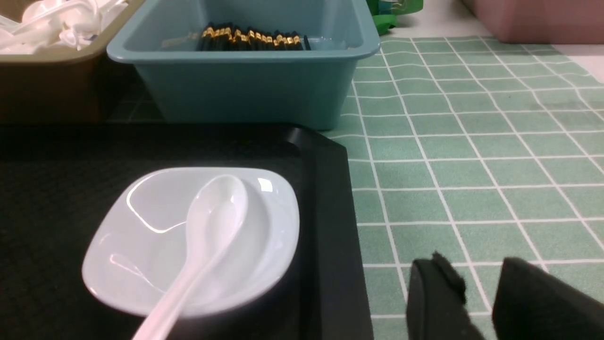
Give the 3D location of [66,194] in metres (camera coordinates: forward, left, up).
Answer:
(0.349, 0.198, -0.013)

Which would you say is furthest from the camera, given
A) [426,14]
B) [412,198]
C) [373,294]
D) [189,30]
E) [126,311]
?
[426,14]

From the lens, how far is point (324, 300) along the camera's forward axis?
0.239 metres

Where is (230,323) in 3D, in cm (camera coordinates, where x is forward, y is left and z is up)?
(25.2, 4.7, -8.6)

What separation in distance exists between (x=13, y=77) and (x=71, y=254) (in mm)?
177

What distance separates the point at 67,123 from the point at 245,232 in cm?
24.8

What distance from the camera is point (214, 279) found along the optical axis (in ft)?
0.849

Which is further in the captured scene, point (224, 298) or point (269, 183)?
point (269, 183)

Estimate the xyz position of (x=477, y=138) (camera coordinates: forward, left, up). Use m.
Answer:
(0.420, -0.163, 0.039)

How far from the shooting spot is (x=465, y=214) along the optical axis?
1.109 ft

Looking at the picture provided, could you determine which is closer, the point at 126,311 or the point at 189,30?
the point at 126,311

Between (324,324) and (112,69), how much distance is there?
1.080 feet

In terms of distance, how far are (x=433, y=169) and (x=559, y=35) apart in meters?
0.354

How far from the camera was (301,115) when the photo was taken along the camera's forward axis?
0.412 meters

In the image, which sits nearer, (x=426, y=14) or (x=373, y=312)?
(x=373, y=312)

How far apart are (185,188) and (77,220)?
91mm

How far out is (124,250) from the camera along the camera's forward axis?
27.4cm

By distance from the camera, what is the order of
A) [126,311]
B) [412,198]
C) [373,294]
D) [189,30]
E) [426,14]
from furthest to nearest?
1. [426,14]
2. [189,30]
3. [412,198]
4. [373,294]
5. [126,311]

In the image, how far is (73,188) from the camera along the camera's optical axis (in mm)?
354

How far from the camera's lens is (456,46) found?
0.597 metres

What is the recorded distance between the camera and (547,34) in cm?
58.2

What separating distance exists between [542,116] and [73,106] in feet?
1.519

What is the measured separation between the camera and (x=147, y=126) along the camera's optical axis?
1.342ft
